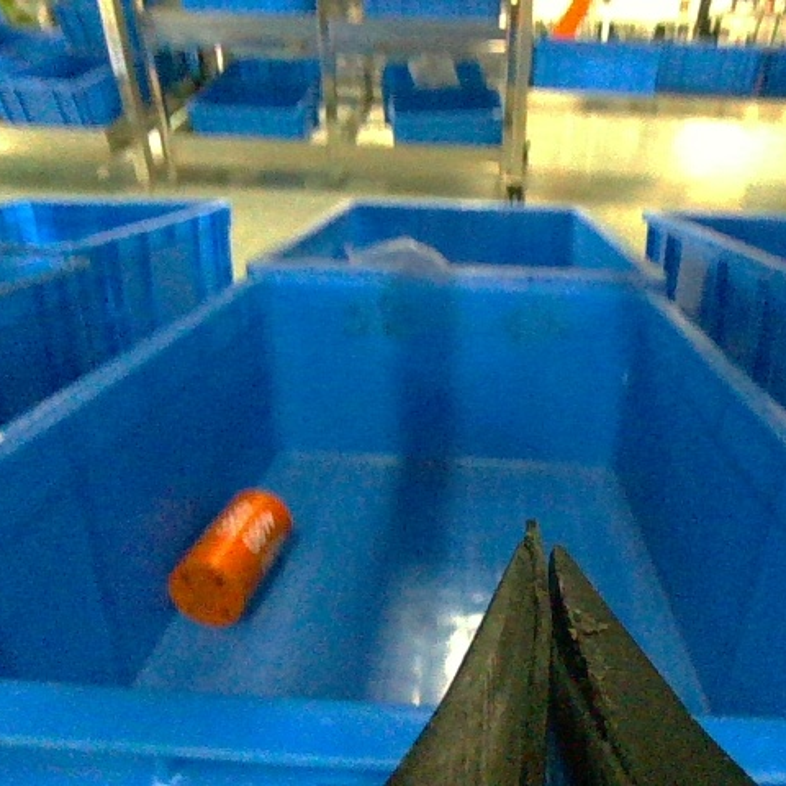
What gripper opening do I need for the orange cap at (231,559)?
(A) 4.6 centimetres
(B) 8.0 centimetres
(A)
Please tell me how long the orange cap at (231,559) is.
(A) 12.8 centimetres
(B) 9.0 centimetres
(B)
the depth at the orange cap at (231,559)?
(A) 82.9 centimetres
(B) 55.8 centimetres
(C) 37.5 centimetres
(C)
